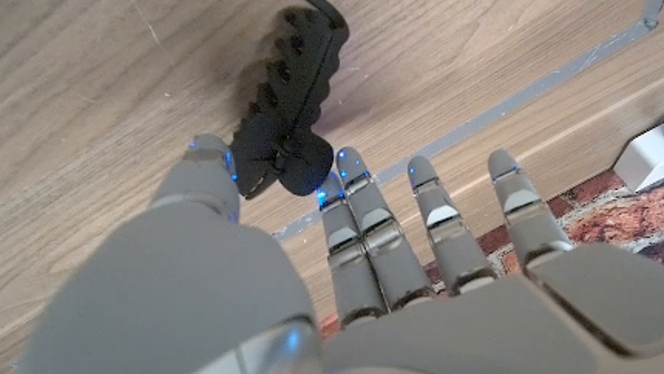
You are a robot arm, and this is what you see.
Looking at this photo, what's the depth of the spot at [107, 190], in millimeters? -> 222 mm.
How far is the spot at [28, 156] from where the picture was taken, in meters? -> 0.192 m.
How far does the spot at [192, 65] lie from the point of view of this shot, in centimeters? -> 18.1 cm.
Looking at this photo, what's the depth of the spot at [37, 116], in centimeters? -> 17.8 cm.
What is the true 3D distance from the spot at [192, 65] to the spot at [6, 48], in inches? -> 2.6 in.
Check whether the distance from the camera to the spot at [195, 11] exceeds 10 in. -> No.
